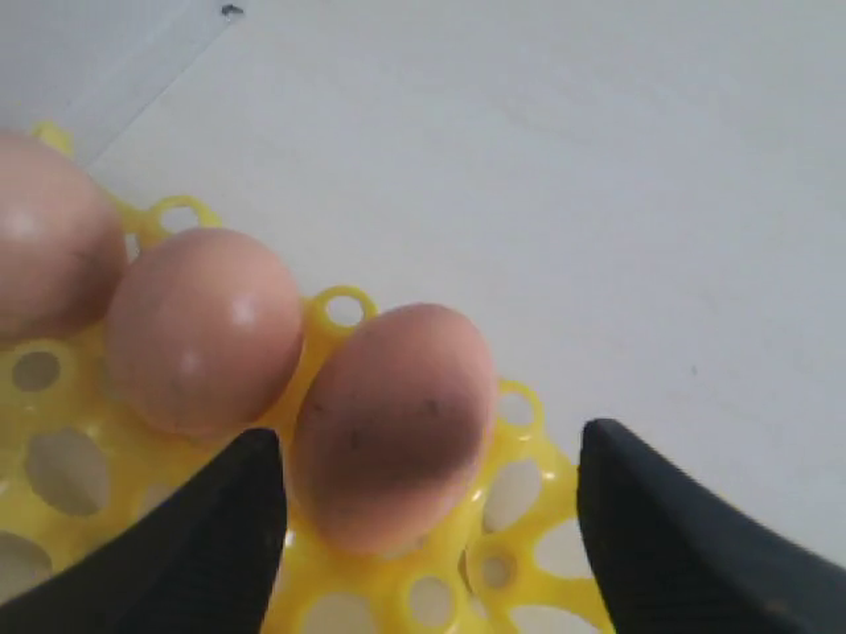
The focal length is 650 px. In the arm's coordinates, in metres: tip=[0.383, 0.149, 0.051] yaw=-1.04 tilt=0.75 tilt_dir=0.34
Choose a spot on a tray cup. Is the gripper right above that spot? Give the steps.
Tray cup: pixel (398, 581)
Spot straight below the gripper: (419, 479)
Gap right in the image: about 0.001 m
Gap up in the image: about -0.019 m
Image right, in the arm's axes = (cos(yaw), sin(yaw)) = (cos(-1.04), sin(-1.04)) = (0.506, -0.862)
Image up, in the arm's axes = (-sin(yaw), cos(yaw)) = (0.862, 0.506)
Move = gap right * image right + gap up * image up = 0.001 * (0.506, -0.862) + (-0.019) * (0.862, 0.506) = (-0.016, -0.010) m
New position = tip + move = (0.383, 0.149) + (-0.016, -0.010) = (0.367, 0.139) m
Length of the move = sqrt((-0.016)^2 + (-0.010)^2) = 0.019 m
Lined up (within 0.02 m)? 0.019 < 0.02, so yes
